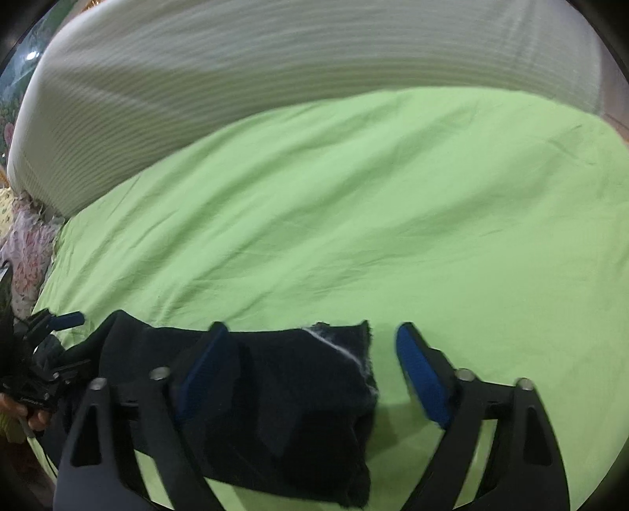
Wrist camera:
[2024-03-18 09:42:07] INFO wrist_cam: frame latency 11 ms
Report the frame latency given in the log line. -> 11 ms
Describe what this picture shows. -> A dark piece of cloth lies on a bright green sheet in front of a pale striped padded surface, with black and blue gripper fingers at the bottom and another black gripper at the left edge.
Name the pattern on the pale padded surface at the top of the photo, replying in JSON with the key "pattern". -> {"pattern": "striped"}
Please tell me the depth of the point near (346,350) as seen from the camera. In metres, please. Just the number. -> 0.123
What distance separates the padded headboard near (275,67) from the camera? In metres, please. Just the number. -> 0.209
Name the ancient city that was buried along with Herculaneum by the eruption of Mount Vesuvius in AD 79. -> Pompeii was buried along with Herculaneum by that eruption.
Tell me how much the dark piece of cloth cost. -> I can't tell the cloth's price from the photo.
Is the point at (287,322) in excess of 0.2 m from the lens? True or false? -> false
